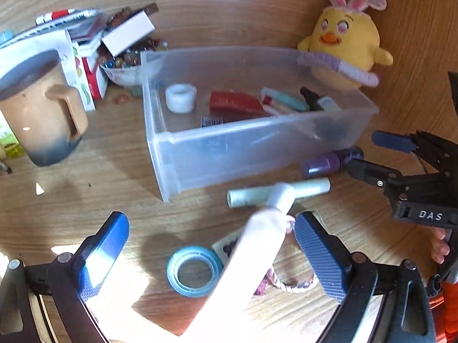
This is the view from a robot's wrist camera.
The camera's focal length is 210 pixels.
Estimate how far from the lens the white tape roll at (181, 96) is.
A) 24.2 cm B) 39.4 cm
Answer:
A
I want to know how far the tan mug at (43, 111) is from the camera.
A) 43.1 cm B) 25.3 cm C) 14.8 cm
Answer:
C
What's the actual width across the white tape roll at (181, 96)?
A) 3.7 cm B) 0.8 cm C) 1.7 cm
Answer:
A
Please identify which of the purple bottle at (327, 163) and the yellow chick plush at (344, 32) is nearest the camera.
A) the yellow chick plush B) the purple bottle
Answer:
B
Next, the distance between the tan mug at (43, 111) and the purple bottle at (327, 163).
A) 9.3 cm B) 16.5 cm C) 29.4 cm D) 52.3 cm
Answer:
C
